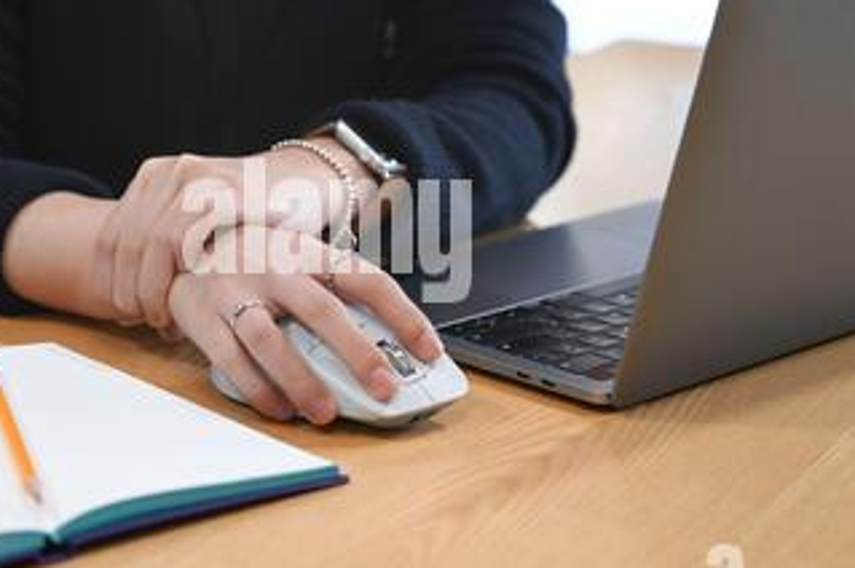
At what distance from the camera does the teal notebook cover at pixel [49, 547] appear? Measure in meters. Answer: ~0.737 meters
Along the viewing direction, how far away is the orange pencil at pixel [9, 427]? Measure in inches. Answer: ~31.0 inches
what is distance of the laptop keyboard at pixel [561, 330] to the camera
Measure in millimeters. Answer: ~926 millimeters
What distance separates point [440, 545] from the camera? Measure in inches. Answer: ~29.6 inches
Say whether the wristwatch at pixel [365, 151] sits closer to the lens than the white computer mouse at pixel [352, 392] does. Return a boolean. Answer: false
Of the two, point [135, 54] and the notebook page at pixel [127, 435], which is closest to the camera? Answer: the notebook page at pixel [127, 435]
